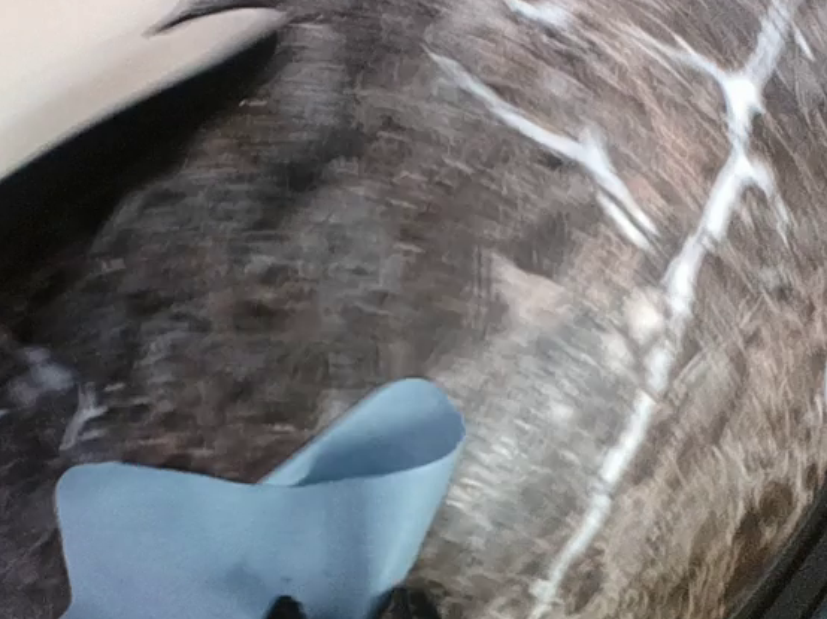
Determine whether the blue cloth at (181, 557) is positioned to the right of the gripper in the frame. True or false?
false
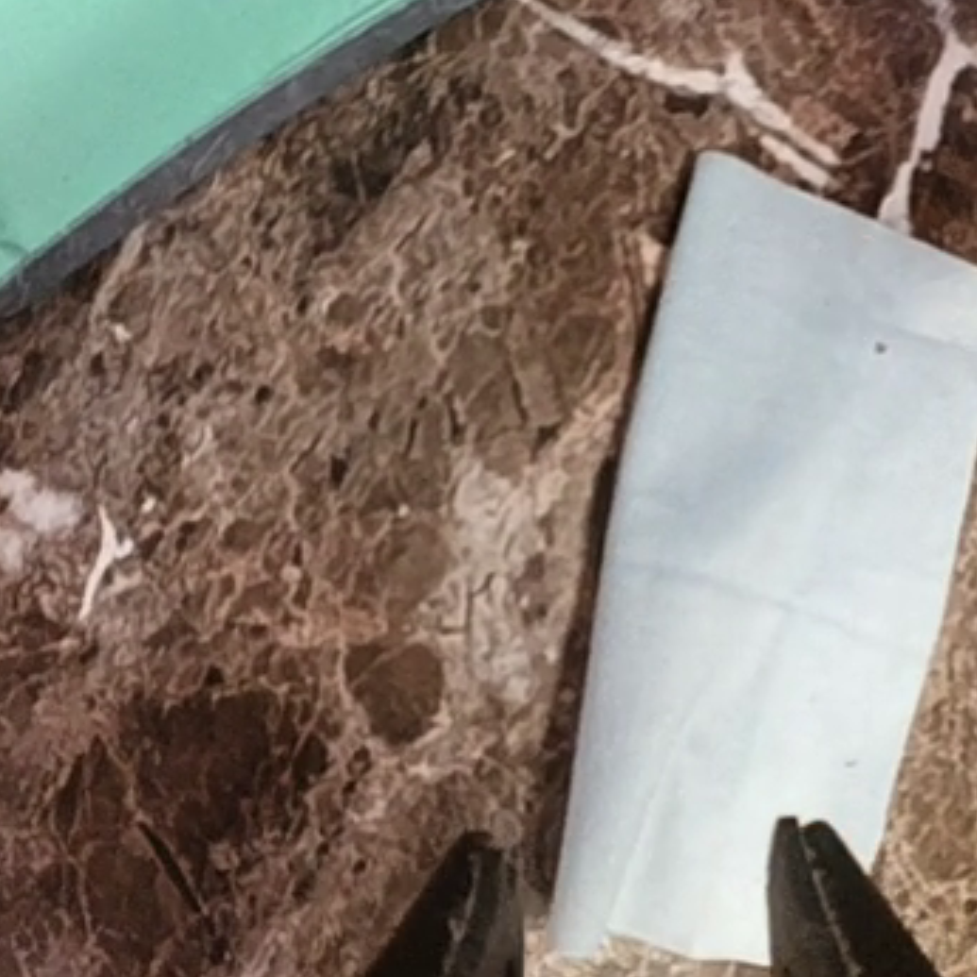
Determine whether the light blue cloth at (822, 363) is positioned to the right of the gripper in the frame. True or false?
true
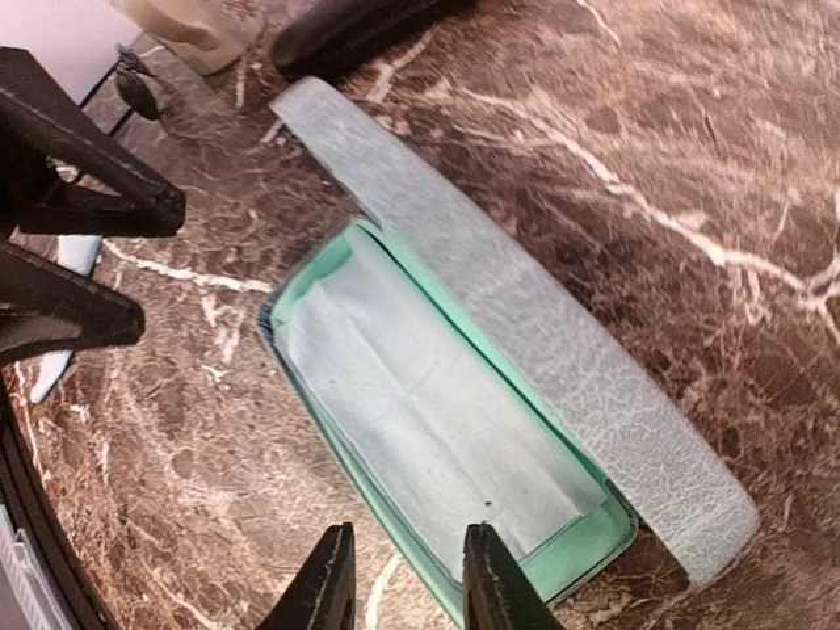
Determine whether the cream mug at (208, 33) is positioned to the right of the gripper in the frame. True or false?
false
